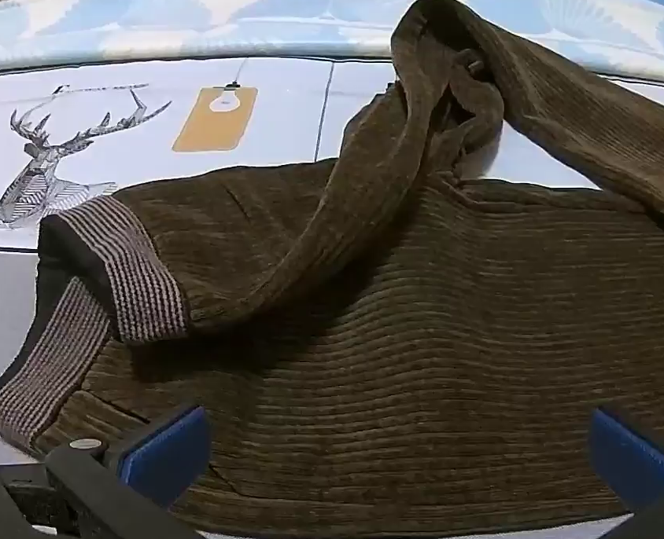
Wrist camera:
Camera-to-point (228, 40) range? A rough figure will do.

Looks like 644 mm.

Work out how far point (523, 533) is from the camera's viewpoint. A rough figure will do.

Around 238 mm.

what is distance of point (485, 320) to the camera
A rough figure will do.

The depth is 312 mm.

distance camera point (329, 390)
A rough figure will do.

Approximately 286 mm.

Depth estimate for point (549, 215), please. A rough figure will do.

393 mm from the camera.

